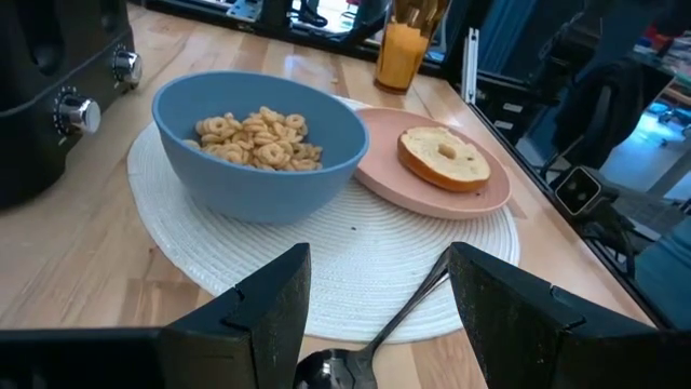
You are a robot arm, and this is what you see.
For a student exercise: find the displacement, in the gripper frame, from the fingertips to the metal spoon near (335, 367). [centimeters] 1.7 centimetres to the left, 8.9 centimetres down, 4.4 centimetres forward
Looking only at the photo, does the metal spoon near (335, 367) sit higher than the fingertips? no
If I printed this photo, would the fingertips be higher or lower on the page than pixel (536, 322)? higher
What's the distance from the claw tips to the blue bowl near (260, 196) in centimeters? 12.7 centimetres
